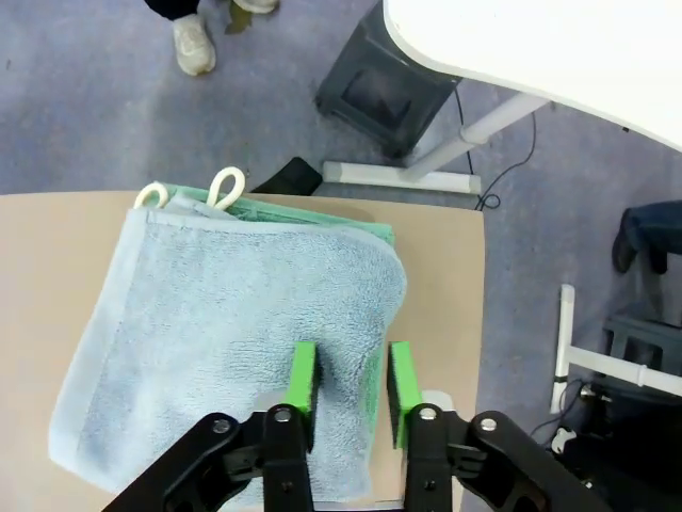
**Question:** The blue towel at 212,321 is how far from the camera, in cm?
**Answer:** 20.1

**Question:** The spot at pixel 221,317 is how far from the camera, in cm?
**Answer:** 20.1

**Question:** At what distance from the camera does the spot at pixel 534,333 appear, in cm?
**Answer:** 126.9

